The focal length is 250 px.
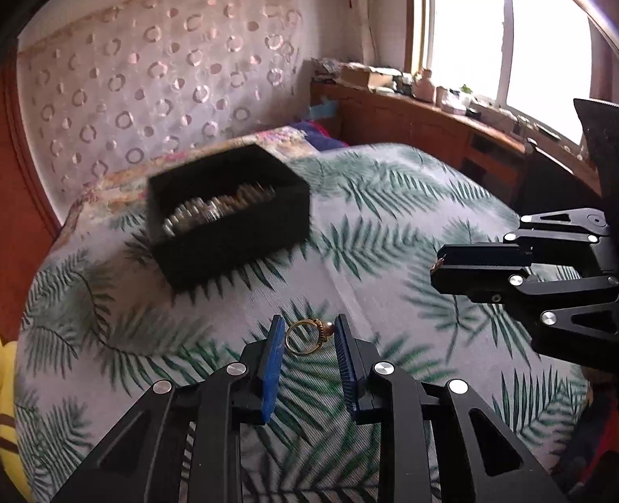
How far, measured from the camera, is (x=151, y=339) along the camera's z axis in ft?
0.482

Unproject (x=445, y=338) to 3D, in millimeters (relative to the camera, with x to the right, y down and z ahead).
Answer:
(98, 62, 150)

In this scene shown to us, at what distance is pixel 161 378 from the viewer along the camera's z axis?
5.02 inches

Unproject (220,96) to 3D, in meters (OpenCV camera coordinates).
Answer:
(-0.706, -1.236, 1.585)

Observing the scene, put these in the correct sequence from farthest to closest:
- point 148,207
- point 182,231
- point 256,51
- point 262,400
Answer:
point 256,51, point 148,207, point 182,231, point 262,400

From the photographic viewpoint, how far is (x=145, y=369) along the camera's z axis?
0.130m

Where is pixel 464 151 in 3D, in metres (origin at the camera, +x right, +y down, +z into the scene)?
(0.804, -0.531, 1.023)

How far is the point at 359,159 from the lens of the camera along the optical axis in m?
0.360

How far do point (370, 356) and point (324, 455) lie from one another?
7.4cm

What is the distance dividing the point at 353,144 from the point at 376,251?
177.3 centimetres

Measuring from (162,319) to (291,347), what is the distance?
0.103m

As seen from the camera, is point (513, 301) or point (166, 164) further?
point (166, 164)

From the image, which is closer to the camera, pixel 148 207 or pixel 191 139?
pixel 148 207

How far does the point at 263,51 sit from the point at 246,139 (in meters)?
1.014

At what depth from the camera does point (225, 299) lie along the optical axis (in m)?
0.176

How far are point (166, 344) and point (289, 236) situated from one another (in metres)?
0.131

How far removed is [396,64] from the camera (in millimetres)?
1471

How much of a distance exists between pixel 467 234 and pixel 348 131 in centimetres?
176.8

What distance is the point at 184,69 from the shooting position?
4.220 feet

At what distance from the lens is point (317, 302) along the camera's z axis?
6.90 inches

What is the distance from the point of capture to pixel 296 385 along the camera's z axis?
0.432 ft

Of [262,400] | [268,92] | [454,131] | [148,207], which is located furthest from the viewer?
[268,92]
